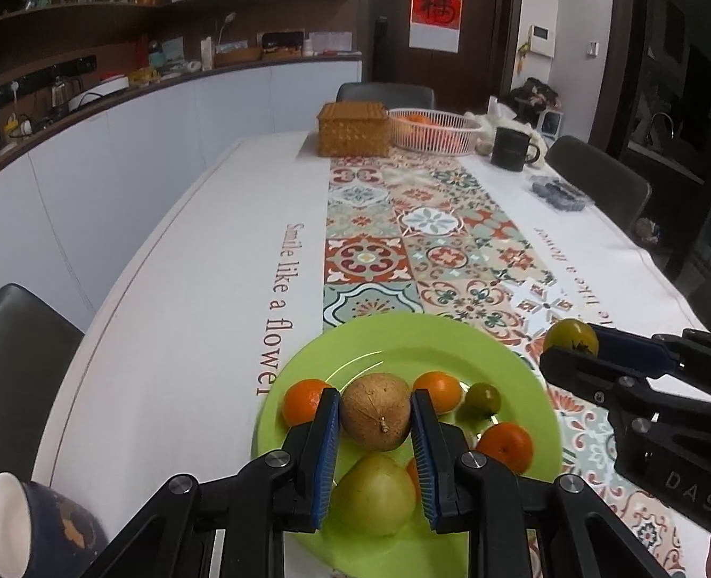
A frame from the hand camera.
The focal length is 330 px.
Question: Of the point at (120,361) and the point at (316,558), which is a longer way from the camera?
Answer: Probably the point at (120,361).

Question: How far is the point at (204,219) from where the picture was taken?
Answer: Roughly 48.3 centimeters.

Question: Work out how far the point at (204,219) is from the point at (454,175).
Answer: Around 48.0 centimeters.

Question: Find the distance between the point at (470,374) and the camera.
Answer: Looks like 25.1 centimeters.

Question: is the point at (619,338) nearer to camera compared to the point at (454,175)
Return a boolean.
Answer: True

